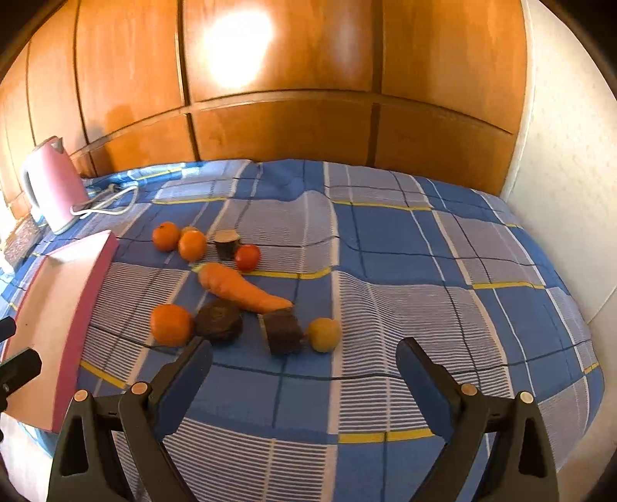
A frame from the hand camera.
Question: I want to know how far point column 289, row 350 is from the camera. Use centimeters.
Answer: Roughly 16.8cm

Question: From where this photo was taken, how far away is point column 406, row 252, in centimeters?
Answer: Roughly 27.1cm

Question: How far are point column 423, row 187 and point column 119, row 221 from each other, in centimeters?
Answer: Roughly 57.4cm

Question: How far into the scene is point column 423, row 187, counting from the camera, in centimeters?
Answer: Roughly 38.4cm

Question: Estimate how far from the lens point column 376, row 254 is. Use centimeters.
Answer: Roughly 27.0cm

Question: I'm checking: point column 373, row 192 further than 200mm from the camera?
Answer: Yes

